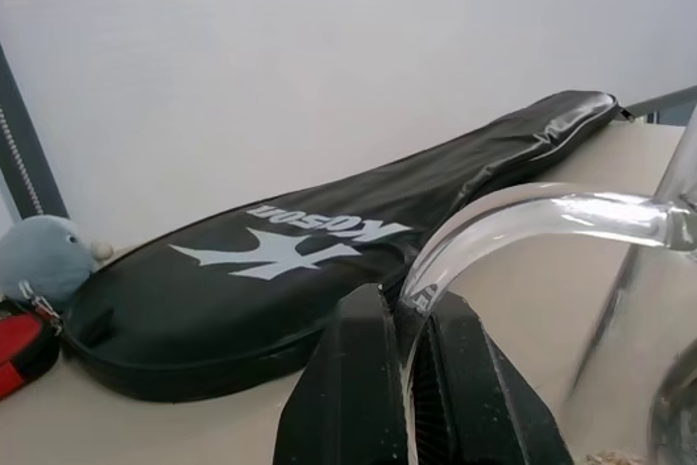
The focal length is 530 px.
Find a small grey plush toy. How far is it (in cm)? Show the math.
Position in the image: (44, 254)
Endpoints: (10, 298), (74, 226)
Size in pixels = √((74 − 10)² + (298 − 226)²) = 96 px
Physical size ≈ 6.5 cm
Distance = focal length × physical size ÷ size in pixels = 530 × 6.5 ÷ 96 = 35.9 cm
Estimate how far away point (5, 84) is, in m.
0.577
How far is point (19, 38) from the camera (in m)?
0.571
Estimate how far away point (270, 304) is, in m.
0.293
